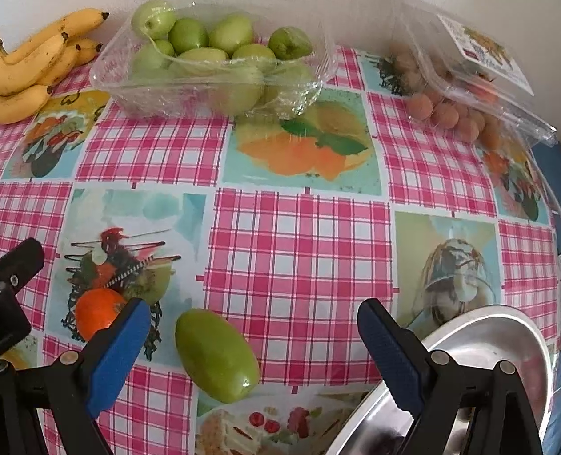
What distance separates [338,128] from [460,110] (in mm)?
143

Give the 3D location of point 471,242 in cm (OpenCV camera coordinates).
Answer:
(16.1, 1.3, 18.7)

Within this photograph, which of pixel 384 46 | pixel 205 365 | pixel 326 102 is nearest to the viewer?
pixel 205 365

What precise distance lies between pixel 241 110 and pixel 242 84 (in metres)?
0.036

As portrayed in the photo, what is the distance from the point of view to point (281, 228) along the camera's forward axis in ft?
0.585

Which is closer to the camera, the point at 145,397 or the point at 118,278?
the point at 145,397

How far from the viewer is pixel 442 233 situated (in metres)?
0.187

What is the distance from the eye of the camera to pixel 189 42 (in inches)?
8.05

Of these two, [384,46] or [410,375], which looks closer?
[410,375]

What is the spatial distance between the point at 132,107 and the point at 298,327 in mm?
204

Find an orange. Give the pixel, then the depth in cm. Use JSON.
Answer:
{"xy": [97, 311], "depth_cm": 12.0}

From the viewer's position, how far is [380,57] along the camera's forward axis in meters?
0.262

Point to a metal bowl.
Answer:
(476,361)

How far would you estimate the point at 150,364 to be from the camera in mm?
143

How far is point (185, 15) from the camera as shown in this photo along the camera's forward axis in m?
0.194

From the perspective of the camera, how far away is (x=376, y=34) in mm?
242

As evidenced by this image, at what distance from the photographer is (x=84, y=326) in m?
0.118

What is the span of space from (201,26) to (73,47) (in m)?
0.157

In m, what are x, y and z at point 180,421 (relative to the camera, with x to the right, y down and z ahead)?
(-0.059, 0.123, 0.132)
